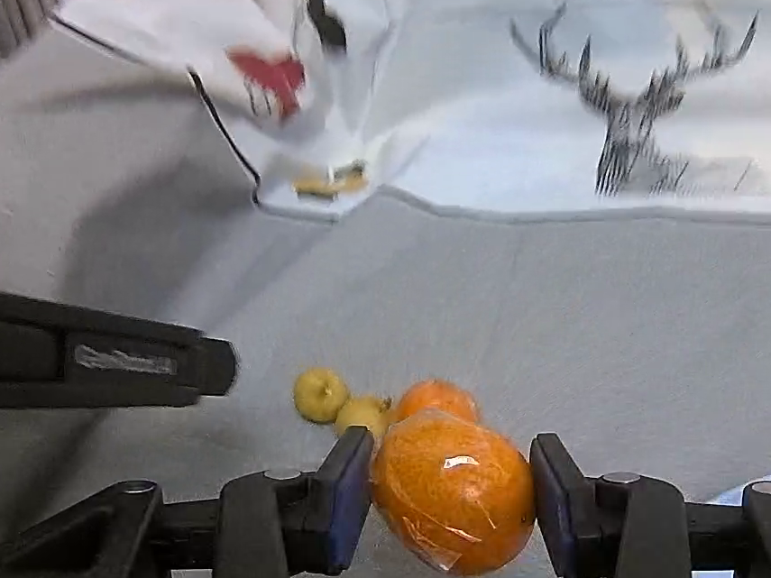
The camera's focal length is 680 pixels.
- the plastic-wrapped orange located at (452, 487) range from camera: 12.2 cm
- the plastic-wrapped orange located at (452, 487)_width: 3.4 cm
